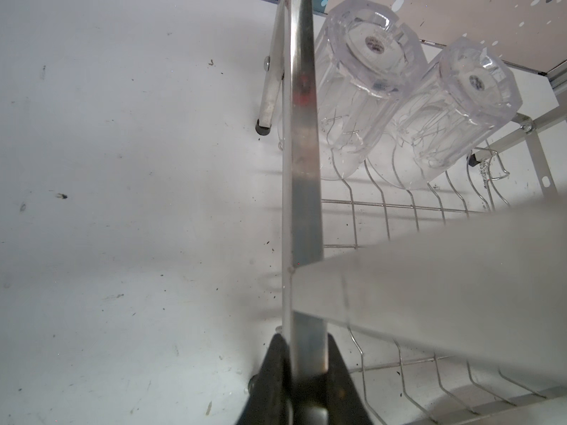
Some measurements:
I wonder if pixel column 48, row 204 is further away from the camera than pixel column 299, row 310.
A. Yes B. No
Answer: A
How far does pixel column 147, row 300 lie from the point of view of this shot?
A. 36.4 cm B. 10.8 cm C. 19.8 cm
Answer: C
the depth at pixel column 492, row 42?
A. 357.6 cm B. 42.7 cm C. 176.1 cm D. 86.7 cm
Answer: B
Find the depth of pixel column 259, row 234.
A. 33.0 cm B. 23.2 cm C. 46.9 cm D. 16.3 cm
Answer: B
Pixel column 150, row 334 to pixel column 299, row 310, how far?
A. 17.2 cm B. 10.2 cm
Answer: A
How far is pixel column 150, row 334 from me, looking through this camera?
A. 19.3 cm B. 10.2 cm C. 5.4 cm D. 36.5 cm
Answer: A
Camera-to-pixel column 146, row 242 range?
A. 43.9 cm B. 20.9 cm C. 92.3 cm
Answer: B
